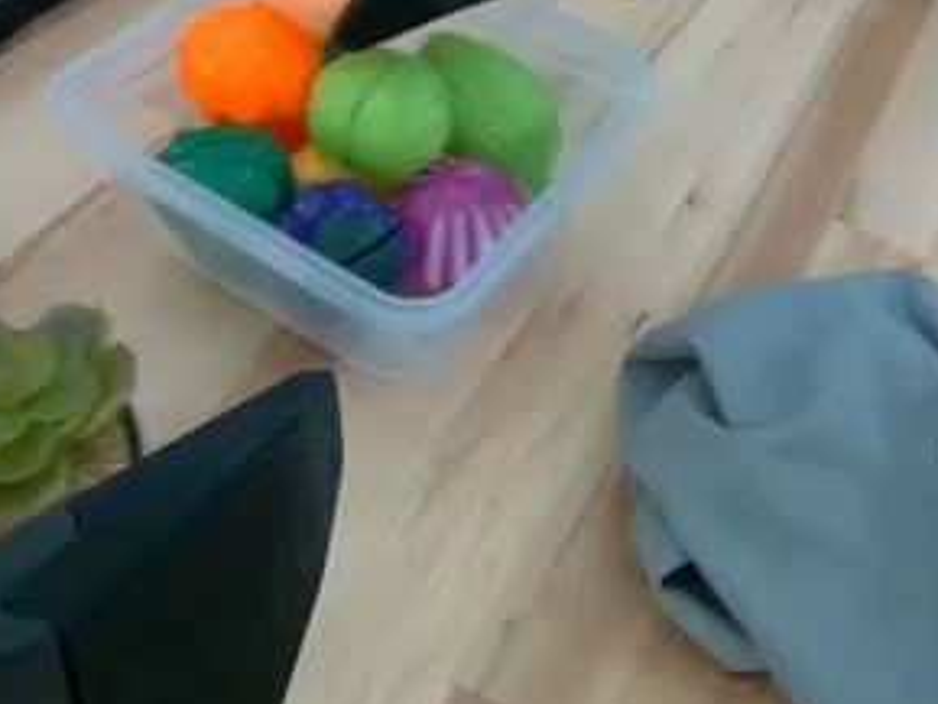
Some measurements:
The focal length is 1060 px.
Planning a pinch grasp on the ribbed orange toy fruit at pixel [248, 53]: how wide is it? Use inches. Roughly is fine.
Something like 2 in.
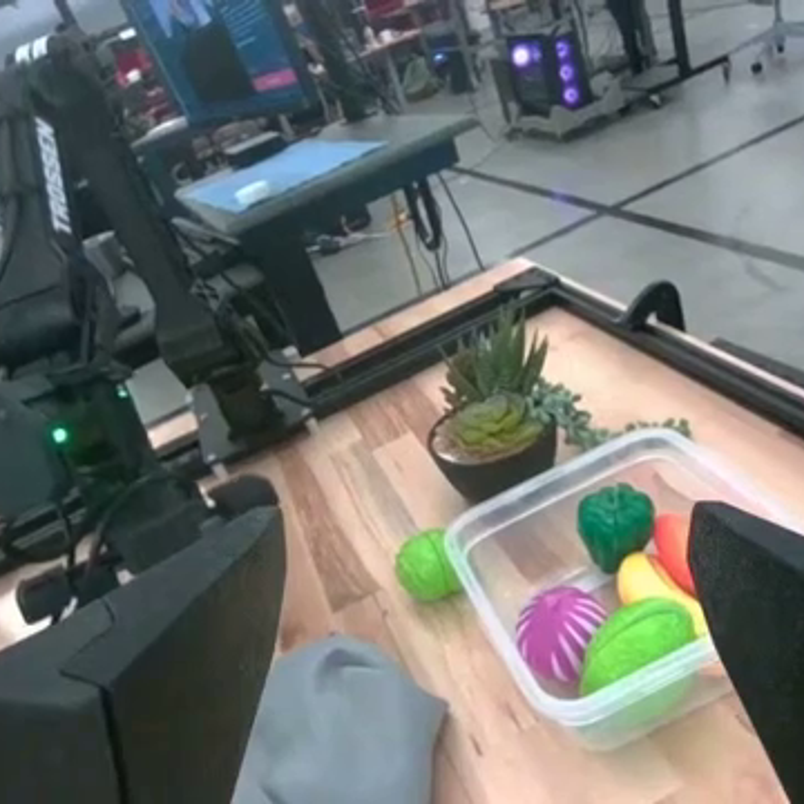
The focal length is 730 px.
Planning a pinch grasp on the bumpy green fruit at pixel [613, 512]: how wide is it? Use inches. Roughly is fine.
Something like 2 in.
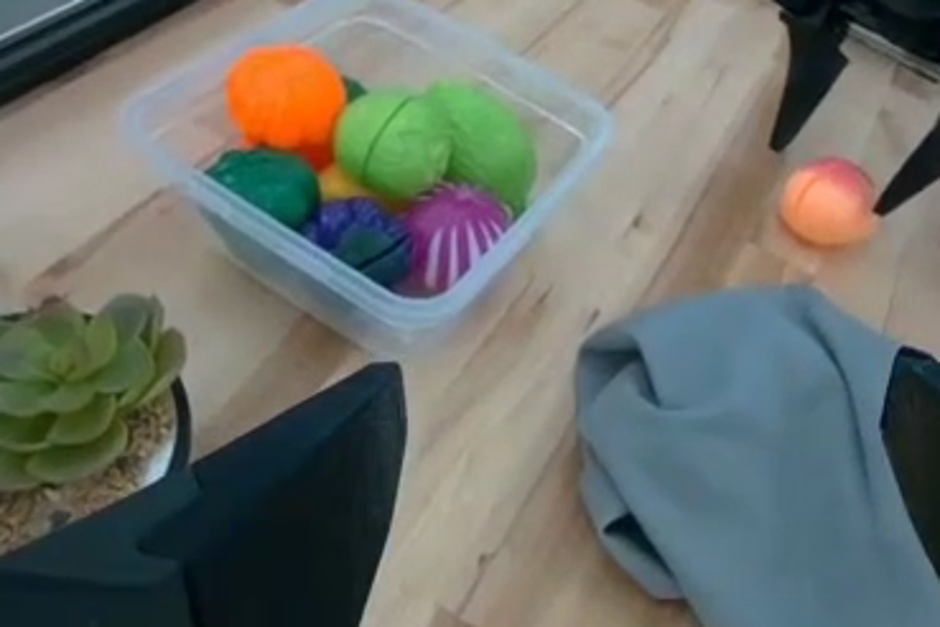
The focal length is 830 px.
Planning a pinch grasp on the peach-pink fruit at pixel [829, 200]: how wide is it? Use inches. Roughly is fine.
Something like 2 in.
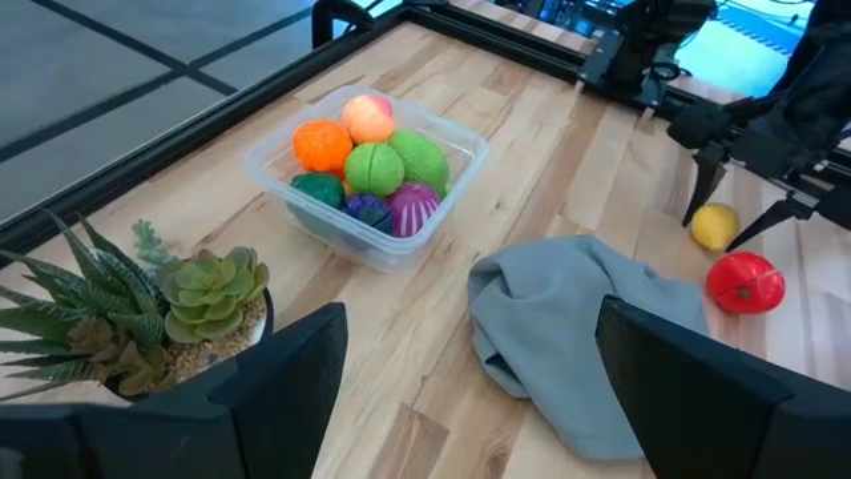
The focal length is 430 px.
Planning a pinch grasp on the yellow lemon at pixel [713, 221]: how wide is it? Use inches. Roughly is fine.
Something like 2 in.
